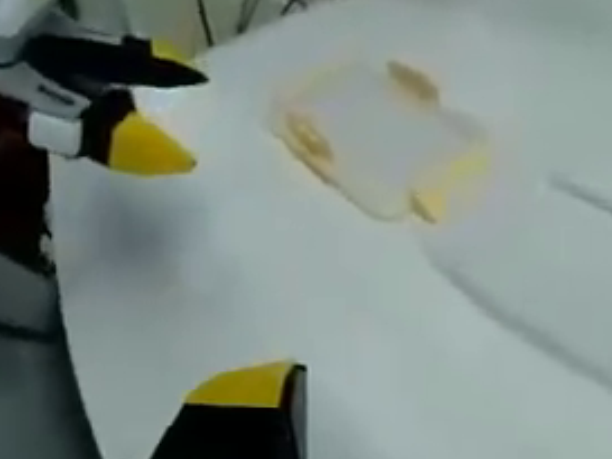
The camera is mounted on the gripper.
How far is the container at x=379, y=135 from me, looking through this camera (m)? Tell me briefly.
Answer:
Roughly 0.356 meters.
In this image, which is closer: point x=534, y=124 or point x=402, y=316? Tell me briefly.
Answer:
I'd say point x=402, y=316.
Estimate the camera's range to point x=510, y=175. Use m. Tell me briefly.
Answer:
0.296 meters from the camera.
Based on this photo, what's the distance between point x=539, y=5 and the container at x=379, y=135 (m)? Tell me briefly.
Answer:
It's about 0.301 meters.
What is the Euclidean distance between point x=368, y=453 and point x=402, y=316 (m)? Tell me briefly.
Answer:
Around 0.078 meters.
